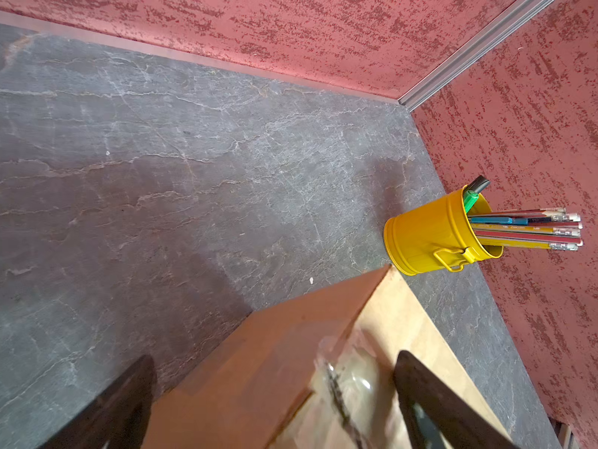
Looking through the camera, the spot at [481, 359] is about 0.461m away.
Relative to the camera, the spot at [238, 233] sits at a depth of 0.264m.
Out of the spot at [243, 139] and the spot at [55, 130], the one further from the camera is the spot at [243, 139].
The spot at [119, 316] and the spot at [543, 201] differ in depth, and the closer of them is the spot at [119, 316].
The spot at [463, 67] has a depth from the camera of 0.589m.
